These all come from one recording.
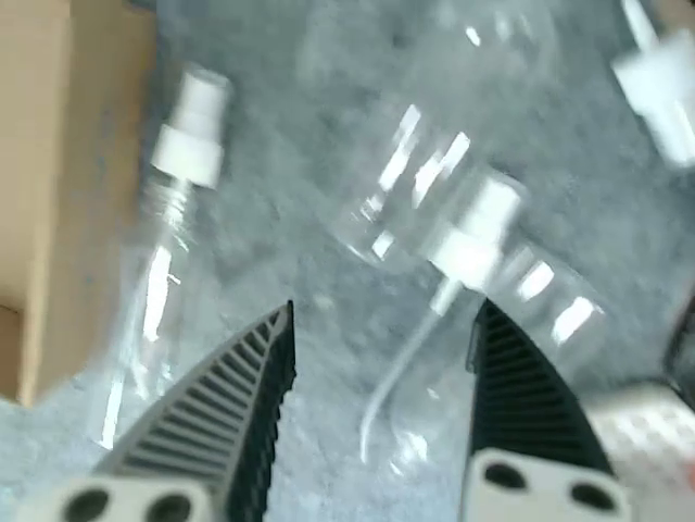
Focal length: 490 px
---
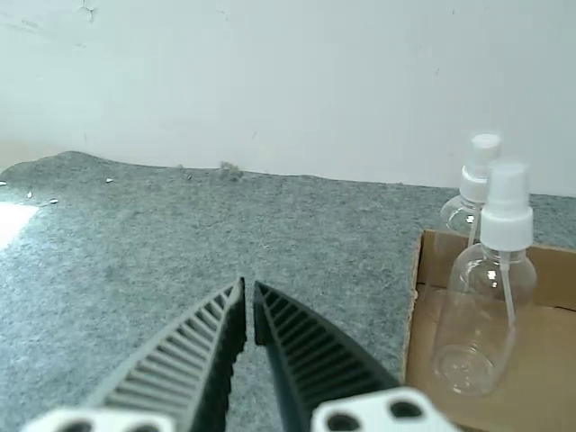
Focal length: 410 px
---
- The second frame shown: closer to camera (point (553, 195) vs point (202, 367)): point (202, 367)
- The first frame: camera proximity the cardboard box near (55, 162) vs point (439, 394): the cardboard box near (55, 162)
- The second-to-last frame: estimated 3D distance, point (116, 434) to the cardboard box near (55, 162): 16.2 cm
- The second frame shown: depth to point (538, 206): 48.1 cm
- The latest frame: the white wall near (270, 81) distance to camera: 50.9 cm
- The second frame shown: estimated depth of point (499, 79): 44.3 cm
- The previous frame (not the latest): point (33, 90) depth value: 22.5 cm
